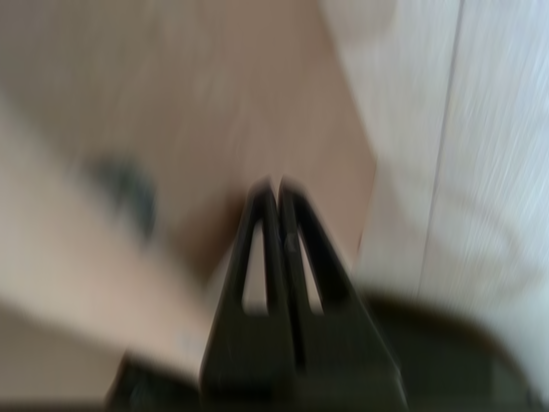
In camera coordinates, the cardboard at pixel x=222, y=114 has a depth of 4.5 in.
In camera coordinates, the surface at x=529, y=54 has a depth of 6.8 in.
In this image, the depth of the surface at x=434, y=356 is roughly 15.8 in.
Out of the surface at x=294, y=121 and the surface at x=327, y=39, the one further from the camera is the surface at x=327, y=39.
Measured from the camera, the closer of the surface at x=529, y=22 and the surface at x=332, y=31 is the surface at x=529, y=22.
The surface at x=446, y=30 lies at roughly 6.9 in from the camera.
